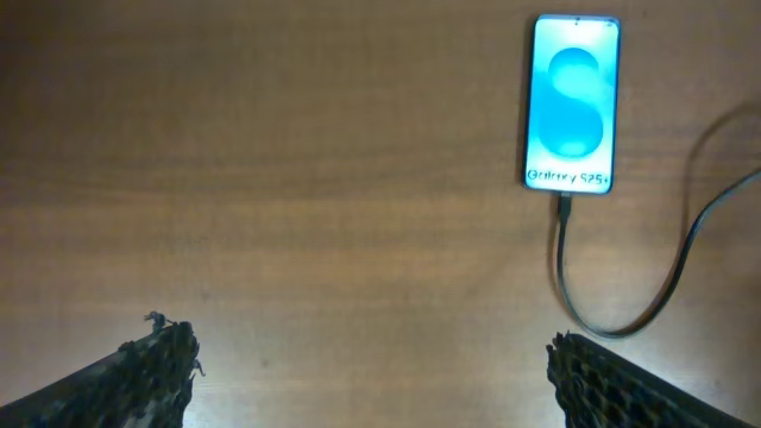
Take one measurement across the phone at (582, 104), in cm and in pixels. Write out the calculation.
True size ≈ 7.4 cm
Edges: (529, 101), (615, 106)
Size in pixels = √((615 - 529)² + (106 - 101)²) = 86 px
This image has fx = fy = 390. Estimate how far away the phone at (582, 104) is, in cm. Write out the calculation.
Depth = focal length · true size / size in pixels = 390 · 7.4 / 86 = 33.6 cm
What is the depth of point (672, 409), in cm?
6.5
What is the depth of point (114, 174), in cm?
36.5
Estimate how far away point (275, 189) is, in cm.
35.6
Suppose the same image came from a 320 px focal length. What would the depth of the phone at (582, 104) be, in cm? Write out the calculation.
Depth = focal length · true size / size in pixels = 320 · 7.4 / 86 = 27.5 cm
